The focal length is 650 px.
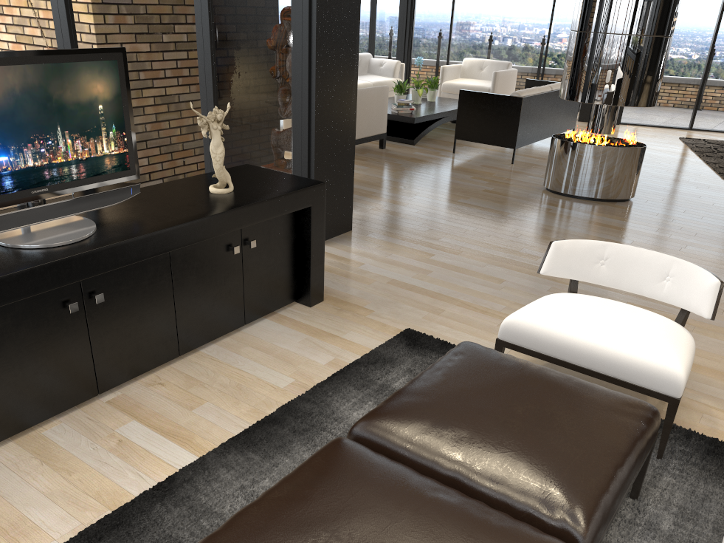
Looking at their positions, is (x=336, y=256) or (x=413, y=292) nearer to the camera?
(x=413, y=292)

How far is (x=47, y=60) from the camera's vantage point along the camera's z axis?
103 inches

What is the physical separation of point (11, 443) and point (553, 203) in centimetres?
514

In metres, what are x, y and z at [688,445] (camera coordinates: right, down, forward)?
(1.42, 0.75, 2.77)

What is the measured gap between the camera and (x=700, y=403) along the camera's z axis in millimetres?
3123

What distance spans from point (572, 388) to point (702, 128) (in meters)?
10.1

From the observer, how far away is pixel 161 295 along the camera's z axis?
3.08m

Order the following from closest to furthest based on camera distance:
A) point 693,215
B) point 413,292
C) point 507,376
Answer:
point 507,376
point 413,292
point 693,215

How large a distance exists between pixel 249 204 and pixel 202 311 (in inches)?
23.3

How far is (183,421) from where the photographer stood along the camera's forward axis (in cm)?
280

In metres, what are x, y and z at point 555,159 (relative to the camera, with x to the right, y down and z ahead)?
(1.91, -1.09, 6.59)

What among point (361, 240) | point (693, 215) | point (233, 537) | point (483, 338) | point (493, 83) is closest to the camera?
point (233, 537)

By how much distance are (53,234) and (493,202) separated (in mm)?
4411

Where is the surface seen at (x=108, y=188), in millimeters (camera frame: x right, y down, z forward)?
(-1144, -371, 2990)

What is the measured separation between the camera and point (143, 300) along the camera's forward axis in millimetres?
2993

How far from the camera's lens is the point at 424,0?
1224cm

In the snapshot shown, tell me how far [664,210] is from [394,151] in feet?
10.7

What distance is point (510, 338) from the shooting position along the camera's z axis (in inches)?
116

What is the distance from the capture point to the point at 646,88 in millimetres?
6079

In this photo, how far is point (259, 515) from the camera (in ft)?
5.43

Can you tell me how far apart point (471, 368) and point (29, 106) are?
1.98 metres

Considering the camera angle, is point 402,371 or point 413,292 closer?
point 402,371

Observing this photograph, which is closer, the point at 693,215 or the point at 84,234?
the point at 84,234
